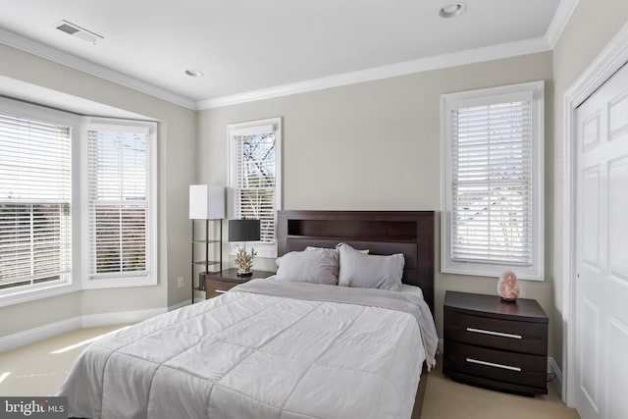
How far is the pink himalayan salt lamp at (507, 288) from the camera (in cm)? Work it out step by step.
Opposite edges: (508, 270), (508, 302)
Actual size ≈ 26.5 cm
Size in the image = 302 - 270 = 32 px
Focal length ≈ 330 px
Depth = focal length × actual size / size in the image = 330 × 26.5 / 32 = 273.3 cm
